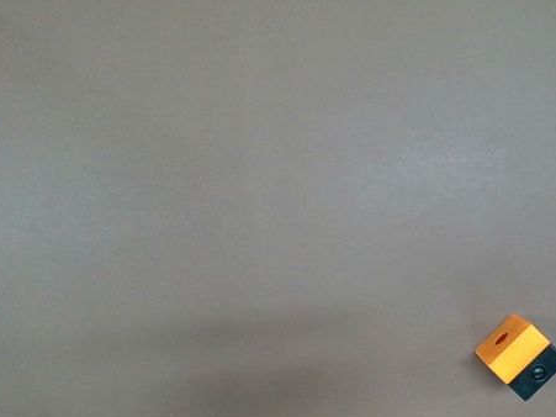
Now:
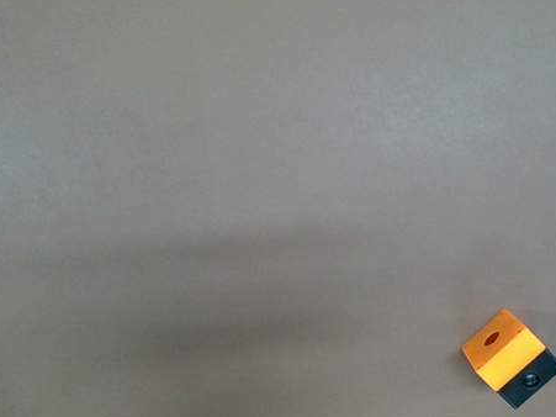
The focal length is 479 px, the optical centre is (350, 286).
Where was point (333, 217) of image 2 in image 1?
[358, 234]
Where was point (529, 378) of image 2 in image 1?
[537, 371]
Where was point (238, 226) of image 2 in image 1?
[275, 242]
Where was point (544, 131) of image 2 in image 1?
[538, 157]
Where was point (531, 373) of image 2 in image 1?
[539, 366]
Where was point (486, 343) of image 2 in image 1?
[496, 343]
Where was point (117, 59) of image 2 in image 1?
[179, 105]
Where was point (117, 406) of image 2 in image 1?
[161, 408]
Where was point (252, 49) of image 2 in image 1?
[290, 95]
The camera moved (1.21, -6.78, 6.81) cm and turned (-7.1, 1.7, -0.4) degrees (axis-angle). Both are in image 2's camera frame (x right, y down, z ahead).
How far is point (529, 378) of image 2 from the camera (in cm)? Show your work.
In image 1: (537, 371)
Lens distortion: small
Without the rotation = (537, 371) rotated by (7.1, -1.7, 0.4) degrees = (518, 311)
Parallax in y = 311 - 378 = -67 px
Pixels from centre = 311 - 286 = 25 px
Depth = (focal length × move down - pixels from centre × move ahead) / parallax = (479 × (-6.78) - 25 × 6.81) / (-67) = (-3247.62 - 170.25) / (-67) = -3417.87 / (-67) = 51.0 cm
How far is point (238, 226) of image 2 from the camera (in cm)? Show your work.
In image 1: (275, 242)
Lens distortion: small
Without the rotation = (275, 242) rotated by (7.1, -1.7, 0.4) degrees = (259, 180)
Parallax in y = 180 - 226 = -46 px
Pixels from centre = 180 - 286 = -106 px
Depth = (focal length × move down - pixels from centre × move ahead) / parallax = (479 × (-6.78) - (-106) × 6.81) / (-46) = (-3247.62 - (-721.86)) / (-46) = -2525.76 / (-46) = 54.9 cm
